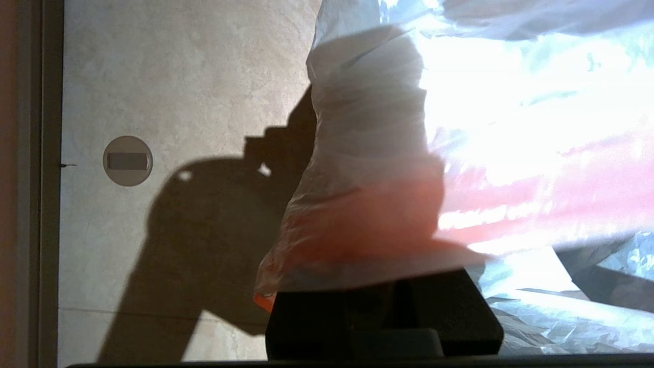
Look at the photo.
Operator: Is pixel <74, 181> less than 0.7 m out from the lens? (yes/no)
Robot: yes
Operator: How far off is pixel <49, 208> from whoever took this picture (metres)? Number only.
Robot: 0.393
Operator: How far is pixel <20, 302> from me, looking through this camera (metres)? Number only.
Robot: 0.377
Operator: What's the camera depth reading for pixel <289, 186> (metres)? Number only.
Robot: 0.394
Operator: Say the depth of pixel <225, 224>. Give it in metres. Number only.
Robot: 0.399
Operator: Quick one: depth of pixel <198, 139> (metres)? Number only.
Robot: 0.393
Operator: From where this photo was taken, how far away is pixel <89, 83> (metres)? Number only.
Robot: 0.393
